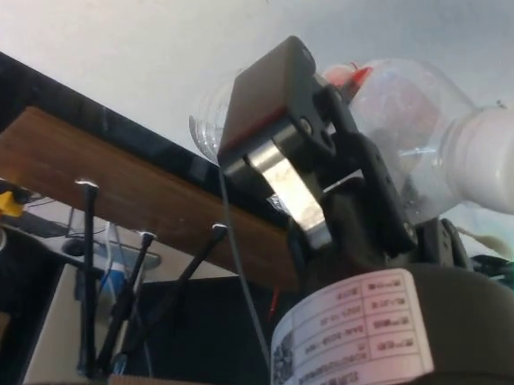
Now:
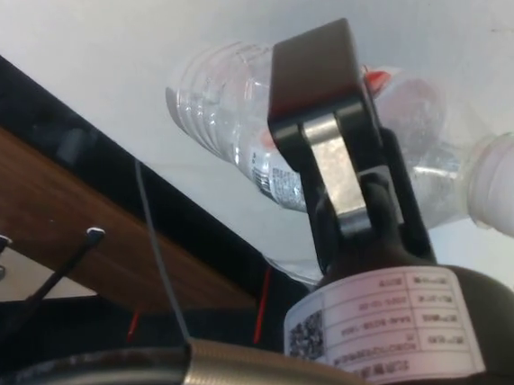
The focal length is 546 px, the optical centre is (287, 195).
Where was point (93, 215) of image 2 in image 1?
[214, 214]
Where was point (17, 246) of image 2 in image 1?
[162, 240]
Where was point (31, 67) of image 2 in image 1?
[120, 106]
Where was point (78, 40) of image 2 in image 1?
[149, 80]
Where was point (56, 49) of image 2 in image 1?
[134, 89]
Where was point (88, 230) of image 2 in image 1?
[213, 226]
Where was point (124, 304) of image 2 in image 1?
[262, 285]
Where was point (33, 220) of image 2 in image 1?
[167, 220]
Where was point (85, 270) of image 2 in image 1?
[221, 258]
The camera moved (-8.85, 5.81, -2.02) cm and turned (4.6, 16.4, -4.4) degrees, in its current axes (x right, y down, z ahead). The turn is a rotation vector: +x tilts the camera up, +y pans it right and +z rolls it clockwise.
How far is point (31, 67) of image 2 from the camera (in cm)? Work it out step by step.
Match in image 1: (120, 106)
Lens distortion: small
Without the rotation = (120, 106) rotated by (-4.6, -16.4, 4.4) degrees = (-63, 121)
Parallax in x = -63 - 31 = -94 px
Pixels from centre = -63 - 287 = -350 px
Depth = (focal length * move right - pixels from centre * move ahead) / parallax = (546 * (-8.85) - (-350) * (-2.02)) / (-94) = (-4832.1 - 707) / (-94) = -5539.1 / (-94) = 58.9 cm
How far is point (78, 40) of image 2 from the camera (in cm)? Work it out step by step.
Match in image 1: (149, 80)
Lens distortion: small
Without the rotation = (149, 80) rotated by (-4.6, -16.4, 4.4) degrees = (-23, 97)
Parallax in x = -23 - 78 = -101 px
Pixels from centre = -23 - 287 = -310 px
Depth = (focal length * move right - pixels from centre * move ahead) / parallax = (546 * (-8.85) - (-310) * (-2.02)) / (-101) = (-4832.1 - 626.2) / (-101) = -5458.3 / (-101) = 54.0 cm
